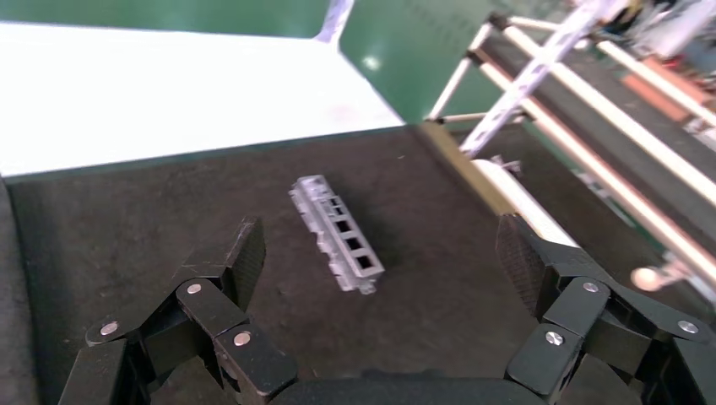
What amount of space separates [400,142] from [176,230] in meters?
0.322

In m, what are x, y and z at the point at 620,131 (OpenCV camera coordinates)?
(0.646, -0.188, 0.900)

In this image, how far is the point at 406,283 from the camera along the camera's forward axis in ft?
1.198

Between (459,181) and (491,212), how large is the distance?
0.059m

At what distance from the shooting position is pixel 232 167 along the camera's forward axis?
357 mm

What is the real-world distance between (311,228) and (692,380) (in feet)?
0.982

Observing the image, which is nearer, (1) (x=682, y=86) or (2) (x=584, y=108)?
(2) (x=584, y=108)

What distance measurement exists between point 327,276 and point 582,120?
0.881 metres

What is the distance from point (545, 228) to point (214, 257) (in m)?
0.568

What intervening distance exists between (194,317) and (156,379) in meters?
0.024

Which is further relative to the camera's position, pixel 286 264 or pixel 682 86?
pixel 682 86

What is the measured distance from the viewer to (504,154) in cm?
141.1

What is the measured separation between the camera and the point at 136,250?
10.66 inches

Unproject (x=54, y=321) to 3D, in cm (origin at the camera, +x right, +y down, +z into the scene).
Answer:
(-19.2, 7.2, 22.9)

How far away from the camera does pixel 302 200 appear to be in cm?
36.2

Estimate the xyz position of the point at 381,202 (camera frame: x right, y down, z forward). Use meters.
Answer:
(0.026, -0.005, 0.421)

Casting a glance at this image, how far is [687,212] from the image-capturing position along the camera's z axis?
0.787m

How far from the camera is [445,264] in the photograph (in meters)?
0.404

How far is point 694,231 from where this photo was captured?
2.543 ft

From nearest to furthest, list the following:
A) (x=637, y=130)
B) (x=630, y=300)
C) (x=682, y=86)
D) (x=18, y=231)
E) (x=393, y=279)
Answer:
(x=630, y=300)
(x=18, y=231)
(x=393, y=279)
(x=637, y=130)
(x=682, y=86)

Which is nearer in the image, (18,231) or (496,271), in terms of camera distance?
(18,231)

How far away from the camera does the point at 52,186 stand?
0.899 feet

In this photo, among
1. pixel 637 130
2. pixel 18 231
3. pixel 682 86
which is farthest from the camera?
pixel 682 86
